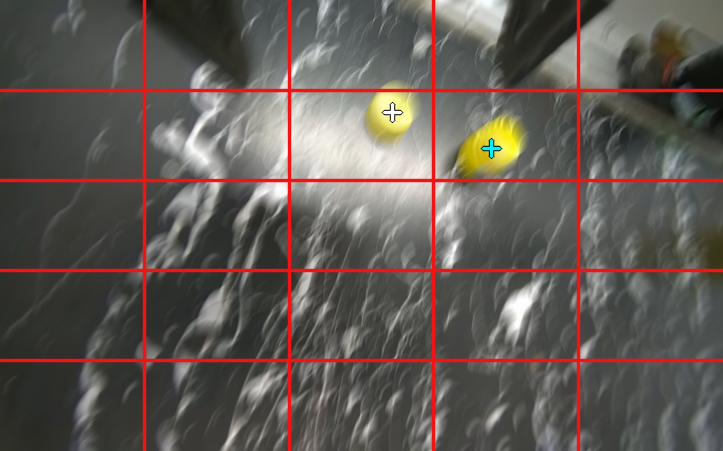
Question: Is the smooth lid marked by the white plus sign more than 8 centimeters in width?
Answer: no

